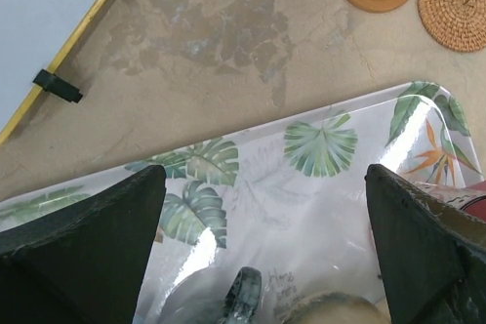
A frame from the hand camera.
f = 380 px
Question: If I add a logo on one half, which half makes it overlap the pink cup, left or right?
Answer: right

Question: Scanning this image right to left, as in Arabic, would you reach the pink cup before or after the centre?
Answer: before

